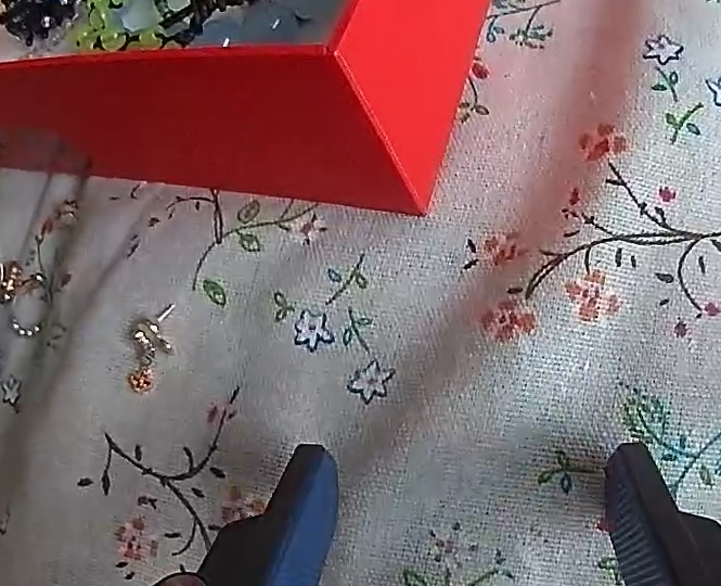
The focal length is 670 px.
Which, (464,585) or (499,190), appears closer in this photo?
(464,585)

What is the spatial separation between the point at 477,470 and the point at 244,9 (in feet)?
0.338

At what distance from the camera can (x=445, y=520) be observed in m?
0.126

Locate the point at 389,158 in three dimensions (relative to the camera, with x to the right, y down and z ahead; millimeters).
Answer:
(5, -26, 127)

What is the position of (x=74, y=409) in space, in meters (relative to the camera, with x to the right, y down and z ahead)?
(-0.073, 0.028, 0.155)

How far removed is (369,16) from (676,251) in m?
0.079

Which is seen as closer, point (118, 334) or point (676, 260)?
point (676, 260)

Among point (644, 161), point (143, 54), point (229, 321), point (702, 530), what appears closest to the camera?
point (702, 530)

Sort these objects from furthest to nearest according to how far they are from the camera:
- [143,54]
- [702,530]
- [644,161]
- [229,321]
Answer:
[229,321] > [644,161] > [143,54] > [702,530]

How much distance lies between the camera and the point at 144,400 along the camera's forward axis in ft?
0.501

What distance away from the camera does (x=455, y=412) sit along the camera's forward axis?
0.428 ft

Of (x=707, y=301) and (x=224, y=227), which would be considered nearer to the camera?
(x=707, y=301)

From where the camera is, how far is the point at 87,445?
0.494 feet

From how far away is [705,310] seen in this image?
124mm

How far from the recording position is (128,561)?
13.9cm

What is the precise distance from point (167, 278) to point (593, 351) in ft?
0.335

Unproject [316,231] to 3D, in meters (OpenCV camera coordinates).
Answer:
(-0.011, -0.014, 0.156)

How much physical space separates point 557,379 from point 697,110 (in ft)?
0.234

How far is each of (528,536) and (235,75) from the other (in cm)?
10.1

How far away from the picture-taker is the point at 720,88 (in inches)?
5.36

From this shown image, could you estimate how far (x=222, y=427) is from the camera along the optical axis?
0.481ft

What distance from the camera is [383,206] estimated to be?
0.151 m

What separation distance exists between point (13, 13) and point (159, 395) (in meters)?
0.116
